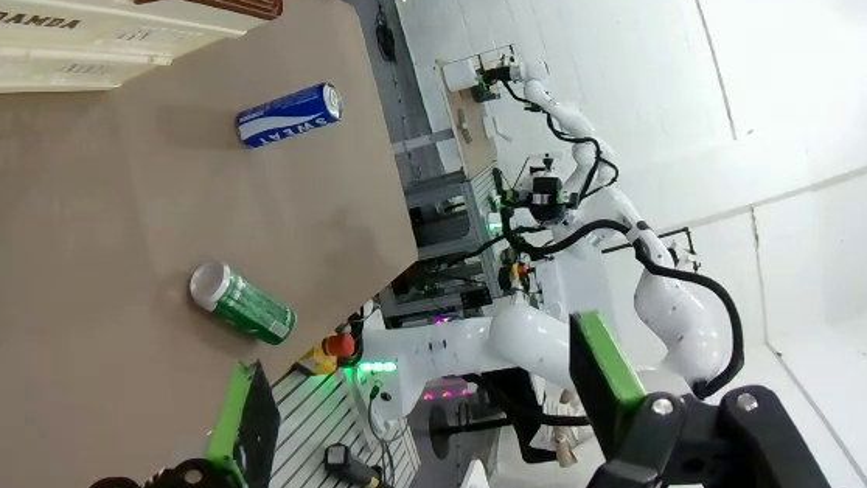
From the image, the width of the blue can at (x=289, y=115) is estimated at 5.0 cm.
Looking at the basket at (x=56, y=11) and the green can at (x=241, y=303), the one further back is the green can.
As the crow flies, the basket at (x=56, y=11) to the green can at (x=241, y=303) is 37.3 cm.
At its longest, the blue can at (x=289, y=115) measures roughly 14.3 cm.
